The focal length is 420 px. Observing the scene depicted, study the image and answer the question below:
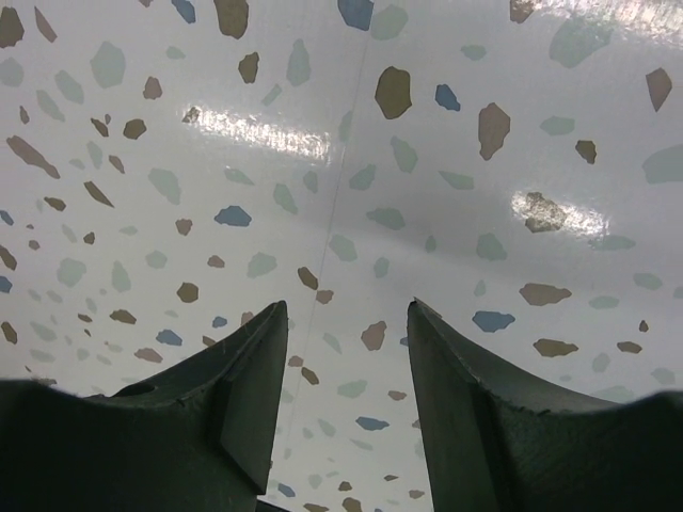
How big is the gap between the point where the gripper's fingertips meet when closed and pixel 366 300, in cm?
6.3

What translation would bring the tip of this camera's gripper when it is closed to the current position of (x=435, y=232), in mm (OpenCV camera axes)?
(39, -31, 36)

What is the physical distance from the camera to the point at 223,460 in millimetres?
77

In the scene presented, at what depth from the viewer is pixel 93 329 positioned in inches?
10.73

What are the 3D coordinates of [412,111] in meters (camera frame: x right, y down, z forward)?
(0.024, -0.059, 0.164)

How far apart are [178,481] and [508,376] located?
61mm

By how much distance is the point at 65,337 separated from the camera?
0.283 m

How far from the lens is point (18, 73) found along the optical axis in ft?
0.646

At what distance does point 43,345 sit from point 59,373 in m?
0.027

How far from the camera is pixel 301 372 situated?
24.6 centimetres

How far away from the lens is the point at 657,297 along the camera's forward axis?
17.6cm

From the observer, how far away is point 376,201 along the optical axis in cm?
18.5

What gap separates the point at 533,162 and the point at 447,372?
0.108m

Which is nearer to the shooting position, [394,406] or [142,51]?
[142,51]

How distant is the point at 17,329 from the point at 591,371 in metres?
0.363

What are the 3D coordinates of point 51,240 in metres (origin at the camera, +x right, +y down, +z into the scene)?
(-0.175, -0.013, 0.244)

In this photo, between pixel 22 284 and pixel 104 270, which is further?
pixel 22 284

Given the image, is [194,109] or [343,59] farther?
[194,109]

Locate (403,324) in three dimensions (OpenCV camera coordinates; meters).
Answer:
(0.027, 0.032, 0.213)

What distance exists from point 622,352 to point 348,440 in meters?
0.162

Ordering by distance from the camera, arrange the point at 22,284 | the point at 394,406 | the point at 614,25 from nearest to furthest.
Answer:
1. the point at 614,25
2. the point at 394,406
3. the point at 22,284

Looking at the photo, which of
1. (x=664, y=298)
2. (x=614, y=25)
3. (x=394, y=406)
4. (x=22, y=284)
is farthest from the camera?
(x=22, y=284)

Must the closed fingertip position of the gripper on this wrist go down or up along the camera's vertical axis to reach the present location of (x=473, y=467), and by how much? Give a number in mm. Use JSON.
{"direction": "down", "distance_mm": 17}

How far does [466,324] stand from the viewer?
20.4cm

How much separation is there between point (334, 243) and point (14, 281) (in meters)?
0.221

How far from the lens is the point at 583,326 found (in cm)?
19.1

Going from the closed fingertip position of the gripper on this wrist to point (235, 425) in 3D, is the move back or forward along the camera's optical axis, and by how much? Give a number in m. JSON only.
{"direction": "back", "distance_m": 0.066}
